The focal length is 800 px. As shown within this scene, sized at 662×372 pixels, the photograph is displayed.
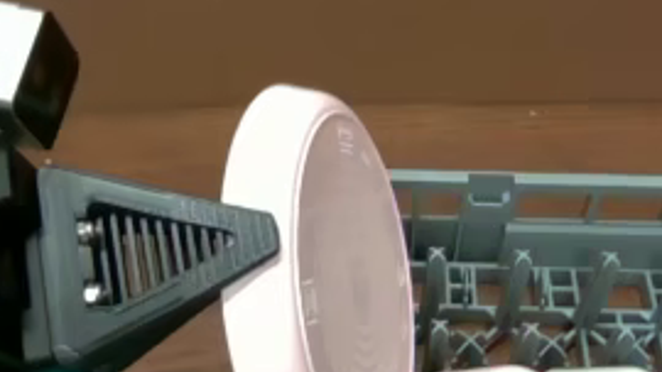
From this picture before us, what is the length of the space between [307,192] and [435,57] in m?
0.419

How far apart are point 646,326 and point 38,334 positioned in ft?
1.409

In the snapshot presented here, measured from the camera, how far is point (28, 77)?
0.903ft

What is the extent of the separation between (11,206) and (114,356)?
56mm

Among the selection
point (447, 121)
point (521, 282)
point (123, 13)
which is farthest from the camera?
point (447, 121)

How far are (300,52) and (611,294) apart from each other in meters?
0.320

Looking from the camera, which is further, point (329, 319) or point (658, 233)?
point (658, 233)

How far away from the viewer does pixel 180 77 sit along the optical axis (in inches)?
27.86

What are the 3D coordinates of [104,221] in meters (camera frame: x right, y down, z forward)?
(-0.074, 0.012, 0.257)

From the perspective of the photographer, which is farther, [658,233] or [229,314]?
[658,233]

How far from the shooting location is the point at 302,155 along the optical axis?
0.291 metres

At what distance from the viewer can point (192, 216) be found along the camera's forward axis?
0.260 m

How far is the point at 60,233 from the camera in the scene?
0.245m

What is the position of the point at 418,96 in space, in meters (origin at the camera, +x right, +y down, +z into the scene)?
(0.077, -0.078, 0.720)

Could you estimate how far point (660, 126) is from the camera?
0.697m

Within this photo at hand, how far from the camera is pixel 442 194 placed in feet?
1.752

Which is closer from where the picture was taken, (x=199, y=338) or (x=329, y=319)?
(x=329, y=319)

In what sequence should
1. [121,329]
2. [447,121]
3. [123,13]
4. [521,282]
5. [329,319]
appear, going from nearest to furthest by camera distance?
[121,329] → [329,319] → [521,282] → [123,13] → [447,121]

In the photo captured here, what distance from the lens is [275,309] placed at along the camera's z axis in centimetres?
26.0

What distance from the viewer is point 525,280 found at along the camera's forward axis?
0.531 meters

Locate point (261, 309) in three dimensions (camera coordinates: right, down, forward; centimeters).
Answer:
(-2.3, 4.1, 26.0)

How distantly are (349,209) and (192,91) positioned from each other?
41.4 cm

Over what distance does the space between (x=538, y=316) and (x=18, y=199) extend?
1.325 ft
